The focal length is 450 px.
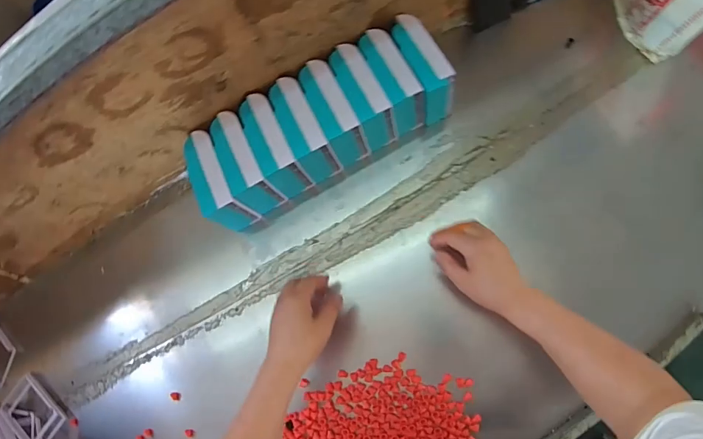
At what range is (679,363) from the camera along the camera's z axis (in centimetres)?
104.5

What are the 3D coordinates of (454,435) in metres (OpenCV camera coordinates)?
(0.126, 0.276, 0.512)

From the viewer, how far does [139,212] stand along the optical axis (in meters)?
0.684

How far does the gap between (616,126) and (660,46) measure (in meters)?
0.171

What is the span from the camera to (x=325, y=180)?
2.084ft

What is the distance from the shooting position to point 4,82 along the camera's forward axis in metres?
0.325

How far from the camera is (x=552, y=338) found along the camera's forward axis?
1.386ft

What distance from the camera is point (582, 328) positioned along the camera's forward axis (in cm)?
41.1

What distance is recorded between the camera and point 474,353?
0.788 metres

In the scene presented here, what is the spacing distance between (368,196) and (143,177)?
0.328 m

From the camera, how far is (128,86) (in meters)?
0.441

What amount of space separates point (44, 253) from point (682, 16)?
3.503ft

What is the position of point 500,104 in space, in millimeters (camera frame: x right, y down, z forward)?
(221, -168, 628)

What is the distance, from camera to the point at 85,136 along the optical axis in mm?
470

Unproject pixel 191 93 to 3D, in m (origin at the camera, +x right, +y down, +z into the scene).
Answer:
(-0.197, -0.150, 0.512)
